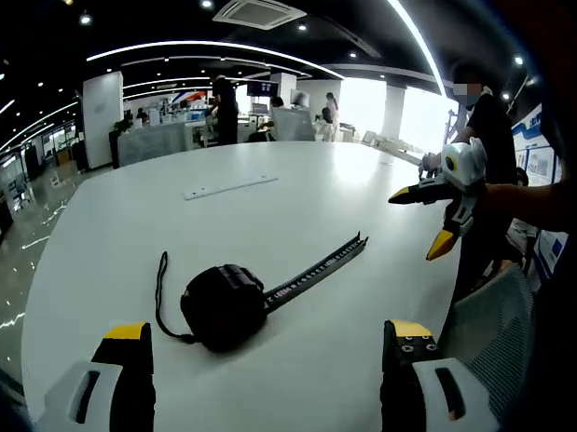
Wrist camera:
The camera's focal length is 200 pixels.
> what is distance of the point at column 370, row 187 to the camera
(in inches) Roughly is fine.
About 27 in.
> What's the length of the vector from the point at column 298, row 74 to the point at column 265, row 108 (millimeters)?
Straight line: 3217 mm.
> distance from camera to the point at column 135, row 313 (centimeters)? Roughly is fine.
Roughly 18 cm from the viewpoint.
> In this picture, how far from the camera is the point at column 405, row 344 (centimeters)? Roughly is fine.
It's roughly 7 cm from the lens.
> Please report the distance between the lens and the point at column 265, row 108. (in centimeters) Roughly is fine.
Somewhere near 375 cm.
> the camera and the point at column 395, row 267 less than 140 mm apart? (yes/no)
no
